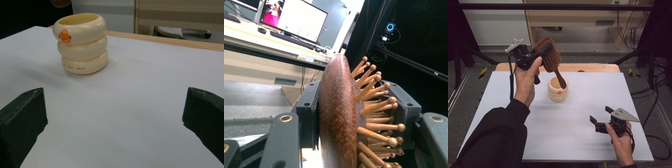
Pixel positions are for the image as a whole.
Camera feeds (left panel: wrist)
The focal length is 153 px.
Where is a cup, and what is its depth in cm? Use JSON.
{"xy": [80, 43], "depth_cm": 26.8}
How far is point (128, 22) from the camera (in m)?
1.48
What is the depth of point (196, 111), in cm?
8.2
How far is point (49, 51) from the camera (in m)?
0.42
